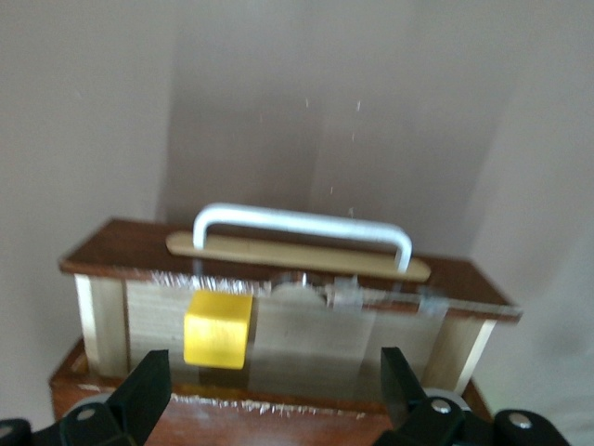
- Zoomed in at the bottom of this image and scrolling up, which of the small bright yellow cube-shaped block located at [217, 316] or the handle comes into view first?
- the small bright yellow cube-shaped block
- If detections are sorted by top-left-origin y in ascending order, which comes first, the handle or the small bright yellow cube-shaped block located at [217, 316]?
- the handle
